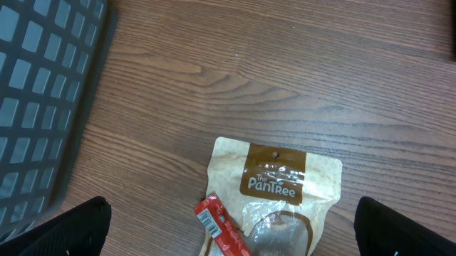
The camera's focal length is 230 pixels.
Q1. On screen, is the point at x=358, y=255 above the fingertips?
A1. No.

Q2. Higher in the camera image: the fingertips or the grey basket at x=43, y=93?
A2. The grey basket at x=43, y=93 is higher in the camera image.

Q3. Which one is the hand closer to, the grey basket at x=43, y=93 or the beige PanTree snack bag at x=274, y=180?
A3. The beige PanTree snack bag is nearest.

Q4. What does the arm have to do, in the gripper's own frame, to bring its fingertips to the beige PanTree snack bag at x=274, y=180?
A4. The gripper should go 2.2 inches right, 4.2 inches down and 5.9 inches forward.

